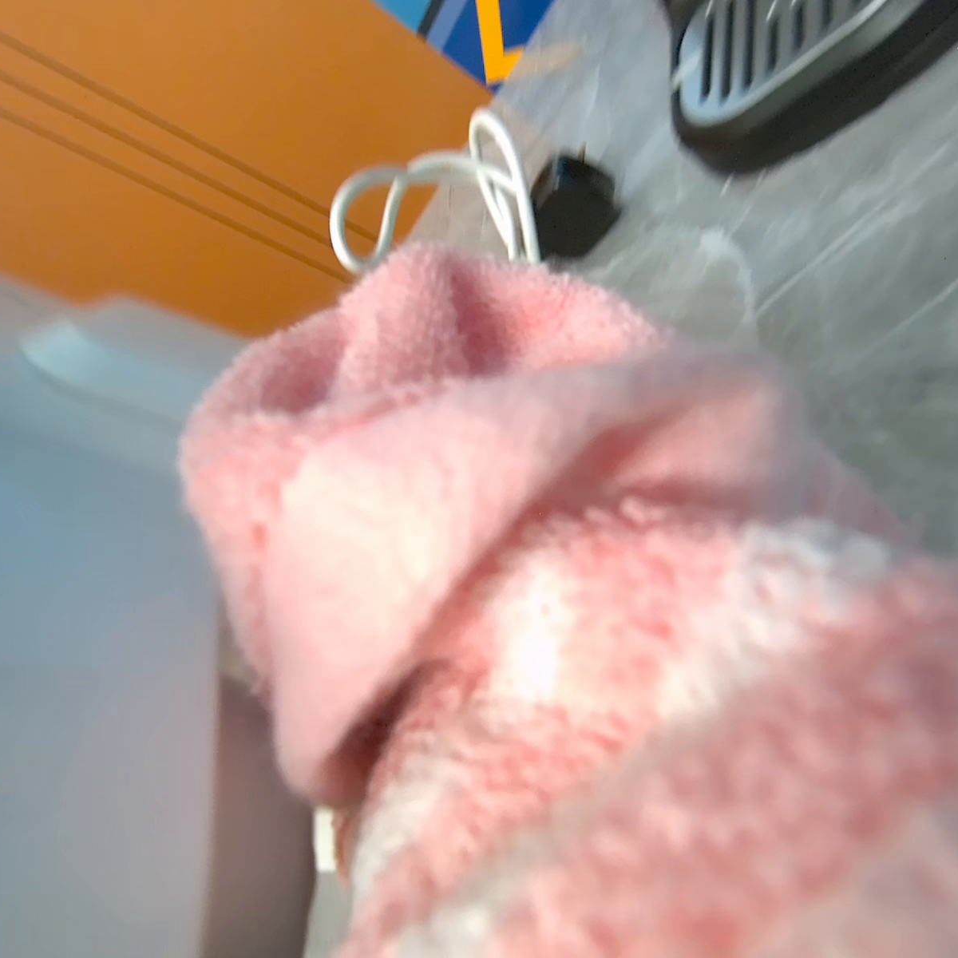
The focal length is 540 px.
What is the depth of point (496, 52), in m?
0.496
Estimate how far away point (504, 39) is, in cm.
48.8
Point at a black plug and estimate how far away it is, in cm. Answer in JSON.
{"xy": [577, 211], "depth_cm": 29.4}
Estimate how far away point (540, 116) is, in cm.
41.8
